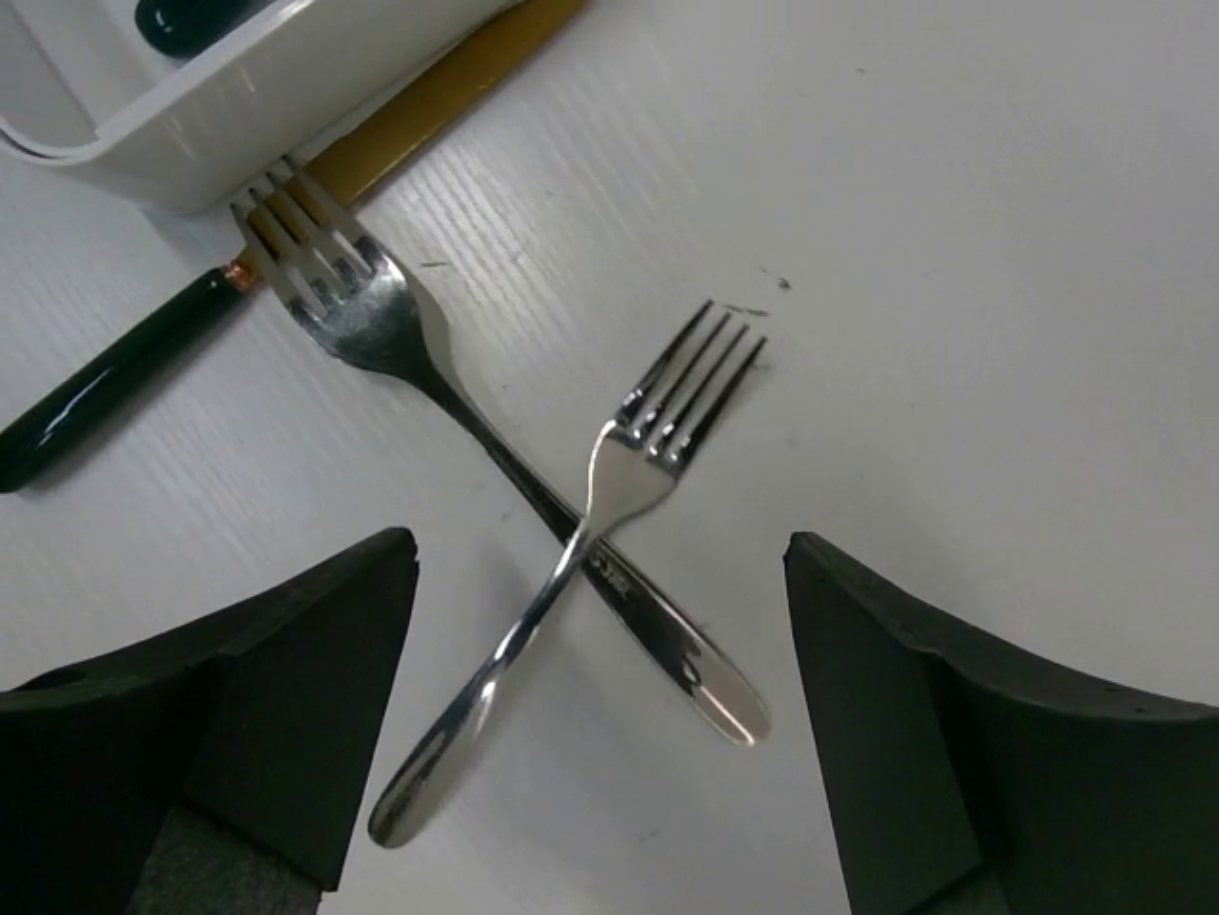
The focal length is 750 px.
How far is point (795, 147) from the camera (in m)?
0.19
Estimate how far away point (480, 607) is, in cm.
19.4
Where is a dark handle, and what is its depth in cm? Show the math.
Position in the image: (103, 386)
Endpoints: (96, 358), (128, 398)
Size in the image = sqrt((128 - 96)**2 + (398 - 358)**2) = 51 px
Actual size ~ 1.2 cm
Depth = focal length * actual size / size in the image = 750 * 1.2 / 51 = 17.6 cm
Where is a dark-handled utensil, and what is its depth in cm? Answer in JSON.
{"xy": [357, 161], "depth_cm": 18.5}
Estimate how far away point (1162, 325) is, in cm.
18.9
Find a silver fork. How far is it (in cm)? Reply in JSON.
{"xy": [654, 437], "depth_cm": 19.0}
